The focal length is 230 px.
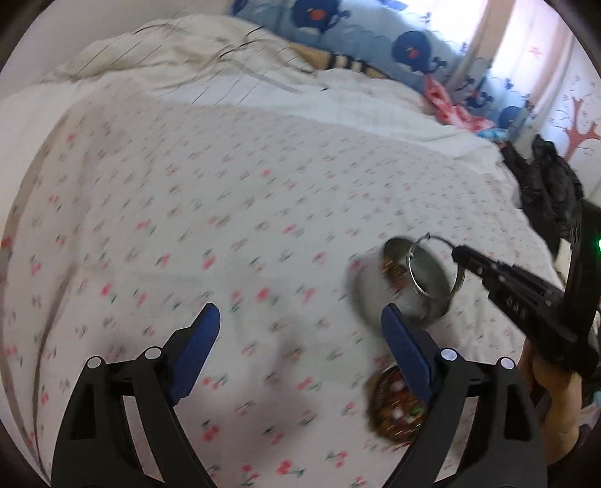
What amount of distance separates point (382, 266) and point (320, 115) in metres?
0.440

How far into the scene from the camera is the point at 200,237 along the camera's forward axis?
211mm

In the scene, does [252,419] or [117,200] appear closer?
[252,419]

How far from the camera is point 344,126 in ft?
1.546

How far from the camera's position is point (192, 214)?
220 mm

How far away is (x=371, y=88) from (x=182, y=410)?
95.5 cm

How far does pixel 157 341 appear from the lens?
15.2cm

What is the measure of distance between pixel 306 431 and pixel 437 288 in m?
0.197

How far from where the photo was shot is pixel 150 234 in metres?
0.194

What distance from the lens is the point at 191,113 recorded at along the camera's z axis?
0.358 meters

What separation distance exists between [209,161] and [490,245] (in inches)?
20.42

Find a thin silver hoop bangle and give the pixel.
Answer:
(435, 266)

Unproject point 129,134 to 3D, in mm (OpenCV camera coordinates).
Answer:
(-275, -178, 269)

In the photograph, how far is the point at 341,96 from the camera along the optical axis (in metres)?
0.536

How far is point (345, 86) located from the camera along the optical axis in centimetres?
65.1

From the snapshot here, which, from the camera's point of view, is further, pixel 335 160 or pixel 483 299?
pixel 335 160

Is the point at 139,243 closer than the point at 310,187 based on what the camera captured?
Yes

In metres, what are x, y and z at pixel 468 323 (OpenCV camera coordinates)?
(0.227, 0.105, 0.236)
